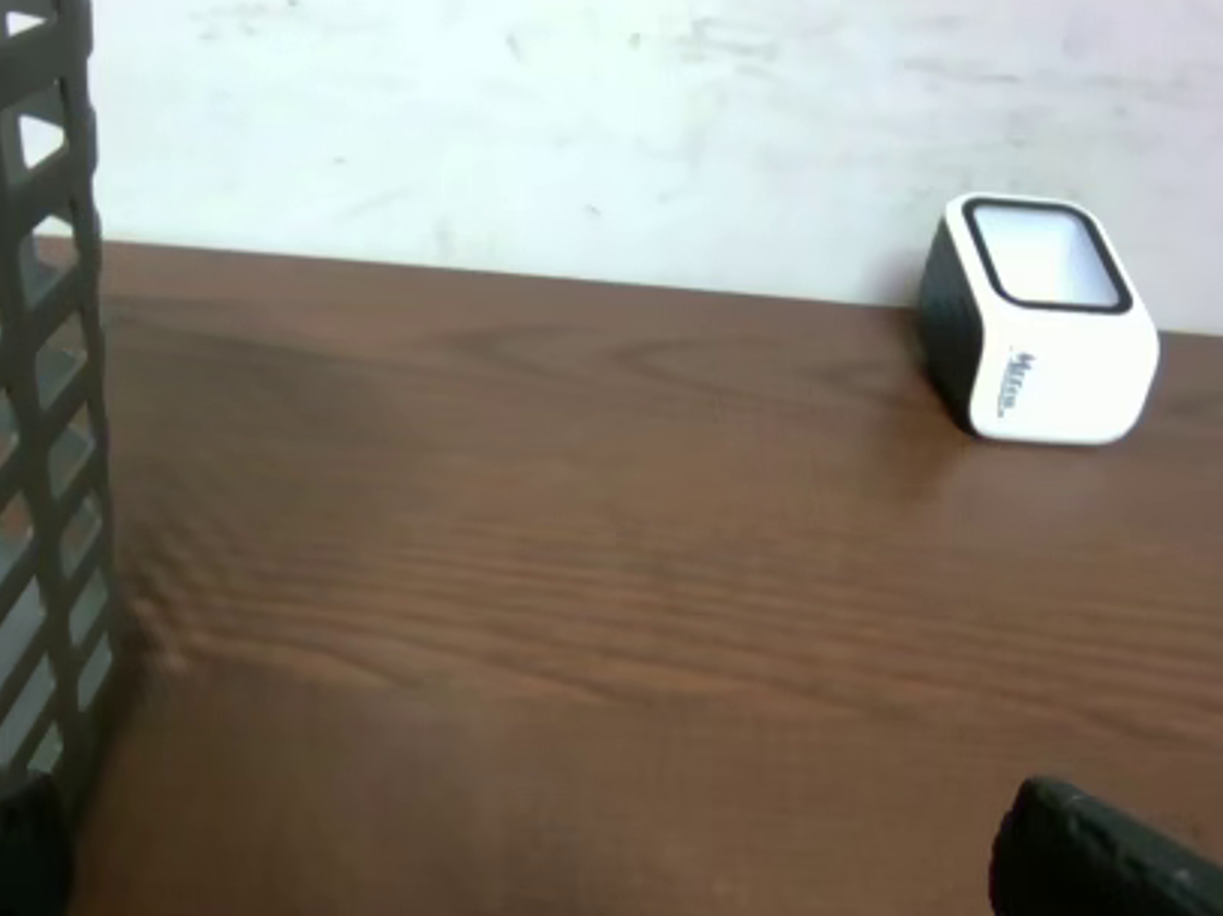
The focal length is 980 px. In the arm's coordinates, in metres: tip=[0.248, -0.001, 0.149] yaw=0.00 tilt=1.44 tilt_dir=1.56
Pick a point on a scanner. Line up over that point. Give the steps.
Scanner: pixel (1038, 325)
Going straight down, the gripper lands: below the image
Offset right in the image: about 0.241 m
Offset up in the image: about 0.344 m
Image right, in the arm's axes = (cos(yaw), sin(yaw)) = (cos(0.00), sin(0.00)) = (1.000, 0.000)
Image up, in the arm's axes = (-sin(yaw), cos(yaw)) = (0.000, 1.000)
Move = offset right * image right + offset up * image up = 0.241 * (1.000, 0.000) + 0.344 * (0.000, 1.000) = (0.241, 0.344) m
New position = tip + move = (0.248, -0.001) + (0.241, 0.344) = (0.489, 0.343) m
Length of the move = sqrt(0.241^2 + 0.344^2) = 0.420 m
Lined up already (within 0.02 m)? 0.420 >= 0.02, so no
